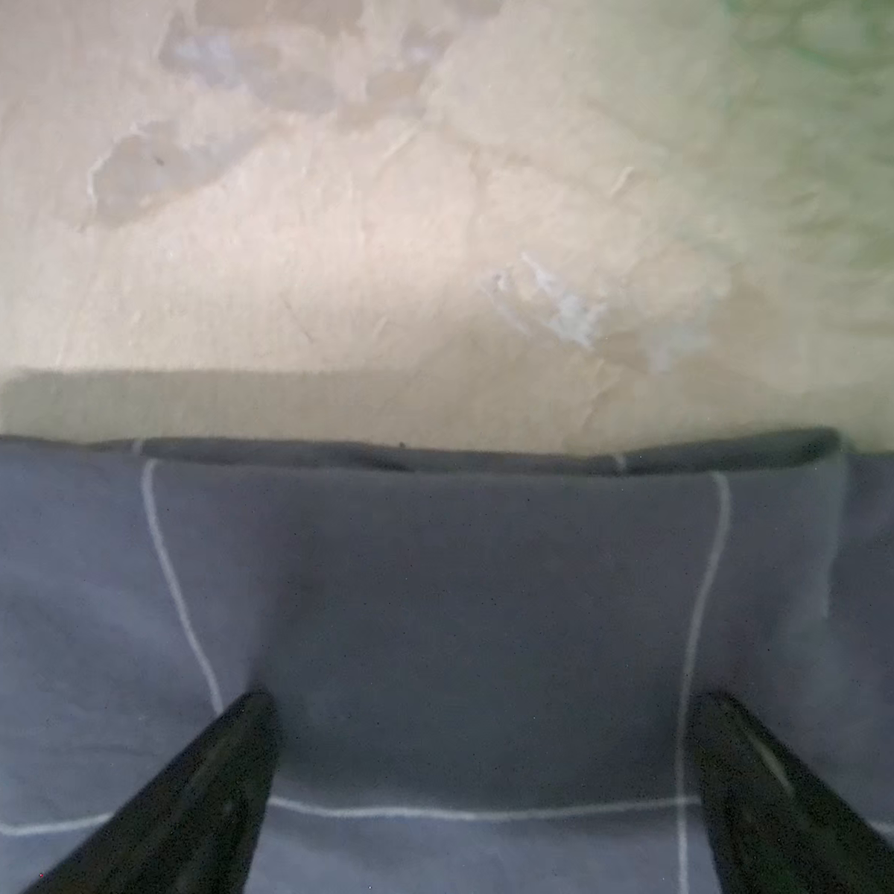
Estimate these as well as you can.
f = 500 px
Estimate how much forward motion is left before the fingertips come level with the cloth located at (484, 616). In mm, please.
10 millimeters

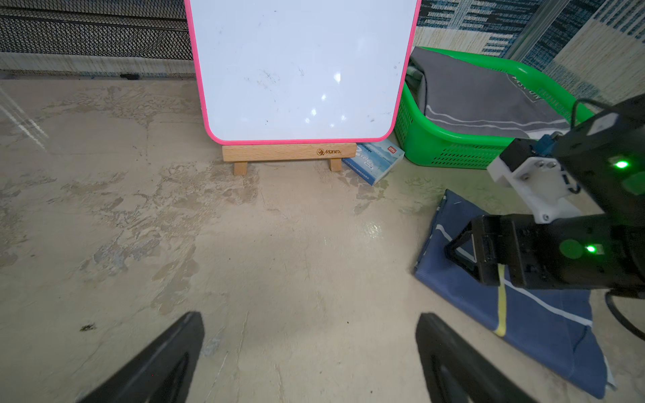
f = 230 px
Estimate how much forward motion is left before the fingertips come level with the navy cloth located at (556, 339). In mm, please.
104 millimeters

